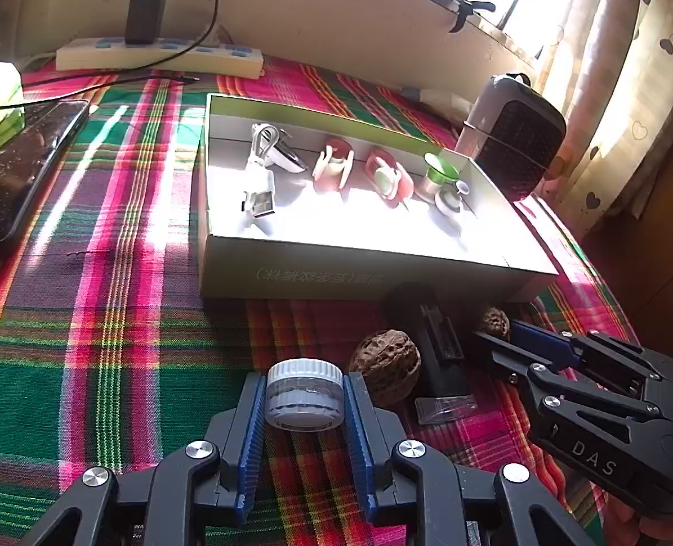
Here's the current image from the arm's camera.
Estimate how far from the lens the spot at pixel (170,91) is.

0.272 metres.

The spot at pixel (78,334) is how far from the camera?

0.107 metres.

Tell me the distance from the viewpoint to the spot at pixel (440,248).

0.240 metres.

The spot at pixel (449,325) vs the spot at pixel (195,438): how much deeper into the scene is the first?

0.053 metres.

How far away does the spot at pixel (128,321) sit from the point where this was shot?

0.120 metres.

